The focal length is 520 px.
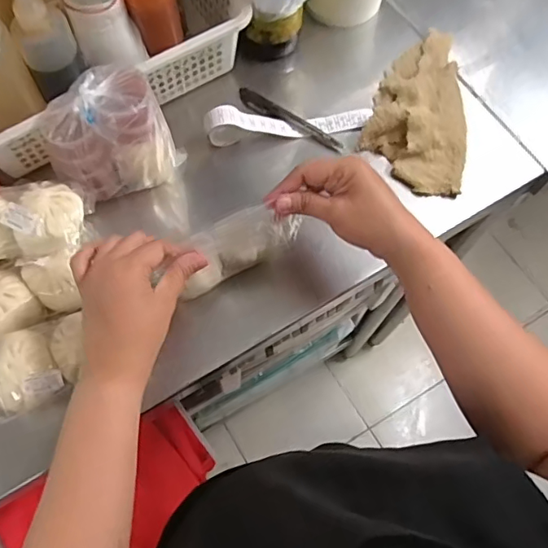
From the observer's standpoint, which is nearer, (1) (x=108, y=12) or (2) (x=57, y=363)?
(2) (x=57, y=363)

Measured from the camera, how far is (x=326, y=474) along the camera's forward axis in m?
0.32

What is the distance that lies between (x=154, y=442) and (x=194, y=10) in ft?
1.75

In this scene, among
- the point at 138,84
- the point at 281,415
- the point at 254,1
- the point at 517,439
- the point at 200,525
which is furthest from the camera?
the point at 281,415

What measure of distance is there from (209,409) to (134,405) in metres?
0.57

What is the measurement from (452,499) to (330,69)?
1.884 feet

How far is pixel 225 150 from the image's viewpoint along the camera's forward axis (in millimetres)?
576

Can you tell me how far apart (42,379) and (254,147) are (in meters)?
0.33

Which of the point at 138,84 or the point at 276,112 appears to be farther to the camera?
the point at 276,112

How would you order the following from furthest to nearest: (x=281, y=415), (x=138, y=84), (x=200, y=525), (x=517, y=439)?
(x=281, y=415)
(x=138, y=84)
(x=517, y=439)
(x=200, y=525)

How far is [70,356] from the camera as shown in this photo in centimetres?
42.0

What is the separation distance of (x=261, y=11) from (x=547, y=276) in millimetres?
1140

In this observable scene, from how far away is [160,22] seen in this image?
51.2 centimetres

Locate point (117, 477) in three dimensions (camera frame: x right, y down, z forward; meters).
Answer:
(-0.105, 0.136, 0.332)

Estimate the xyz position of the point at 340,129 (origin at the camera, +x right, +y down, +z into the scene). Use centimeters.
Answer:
(6.9, -15.3, 57.0)

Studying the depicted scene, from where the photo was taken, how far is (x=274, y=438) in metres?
1.28

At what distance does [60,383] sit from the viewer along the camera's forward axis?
0.41 meters

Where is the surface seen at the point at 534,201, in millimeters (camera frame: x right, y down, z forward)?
(660, -180, 1380)

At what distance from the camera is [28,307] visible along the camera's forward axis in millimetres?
452

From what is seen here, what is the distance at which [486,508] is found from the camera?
0.799ft

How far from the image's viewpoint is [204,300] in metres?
0.52

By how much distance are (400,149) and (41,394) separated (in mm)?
414

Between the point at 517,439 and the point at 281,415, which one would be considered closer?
the point at 517,439
